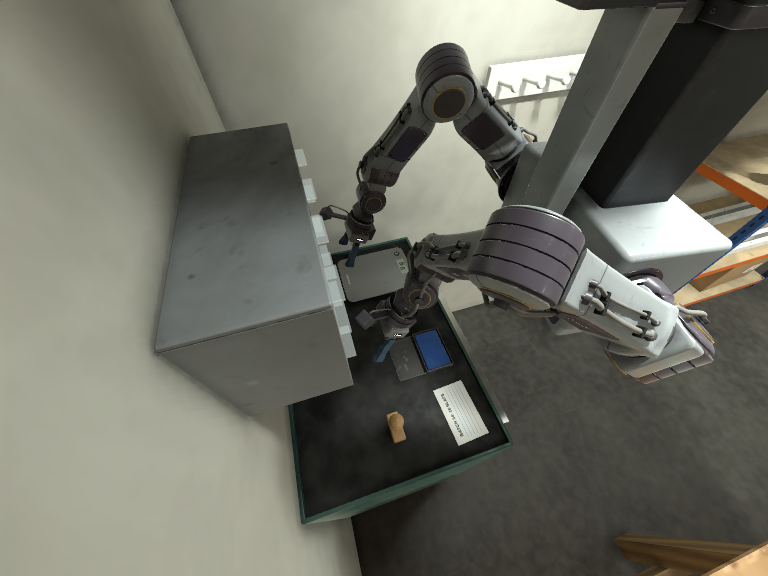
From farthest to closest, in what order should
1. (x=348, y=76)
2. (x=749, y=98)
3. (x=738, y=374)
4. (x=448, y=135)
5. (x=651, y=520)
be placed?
(x=738, y=374)
(x=651, y=520)
(x=448, y=135)
(x=348, y=76)
(x=749, y=98)

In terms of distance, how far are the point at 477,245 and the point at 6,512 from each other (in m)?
0.339

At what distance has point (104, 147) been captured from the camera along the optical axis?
0.876 ft

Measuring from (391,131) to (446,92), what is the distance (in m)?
0.135

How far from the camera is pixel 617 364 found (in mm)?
360

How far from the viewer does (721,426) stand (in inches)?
60.95

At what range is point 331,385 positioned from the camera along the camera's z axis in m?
0.443

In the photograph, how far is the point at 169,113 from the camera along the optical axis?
0.435 metres

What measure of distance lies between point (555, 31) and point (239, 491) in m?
1.263

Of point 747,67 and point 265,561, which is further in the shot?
point 265,561

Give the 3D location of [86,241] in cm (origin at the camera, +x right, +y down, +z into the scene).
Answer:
(-22.0, -3.4, 21.9)

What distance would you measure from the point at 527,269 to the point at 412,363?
0.556 metres

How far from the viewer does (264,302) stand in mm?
287

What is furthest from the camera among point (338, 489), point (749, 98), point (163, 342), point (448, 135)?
point (448, 135)

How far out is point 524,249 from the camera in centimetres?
24.9

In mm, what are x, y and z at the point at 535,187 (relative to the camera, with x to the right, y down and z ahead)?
(233, -155, 457)

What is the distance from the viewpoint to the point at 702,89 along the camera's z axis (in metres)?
0.307

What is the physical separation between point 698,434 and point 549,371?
734mm

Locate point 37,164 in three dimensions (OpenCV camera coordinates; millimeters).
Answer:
(-227, -81, 194)

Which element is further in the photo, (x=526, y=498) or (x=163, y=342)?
(x=526, y=498)

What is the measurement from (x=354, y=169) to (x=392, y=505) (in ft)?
4.746

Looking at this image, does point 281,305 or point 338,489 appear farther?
point 338,489

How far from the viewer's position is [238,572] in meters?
0.310
